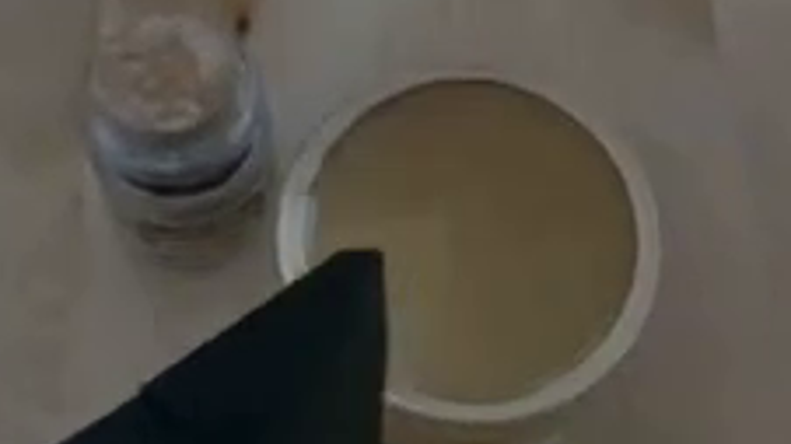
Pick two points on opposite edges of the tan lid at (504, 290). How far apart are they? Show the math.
Actual size: about 5.5 cm
Edge pixels: (385, 98), (571, 399)
Size in pixels = sqrt((571 - 385)^2 + (399 - 98)^2) = 354 px
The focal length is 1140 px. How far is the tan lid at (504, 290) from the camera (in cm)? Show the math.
Distance = focal length * actual size / size in pixels = 1140 * 5.5 / 354 = 17.7 cm
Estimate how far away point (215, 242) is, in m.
0.276
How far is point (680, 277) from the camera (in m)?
0.293
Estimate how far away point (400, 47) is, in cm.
31.6
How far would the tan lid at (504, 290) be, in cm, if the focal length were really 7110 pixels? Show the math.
Distance = focal length * actual size / size in pixels = 7110 * 5.5 / 354 = 110.5 cm
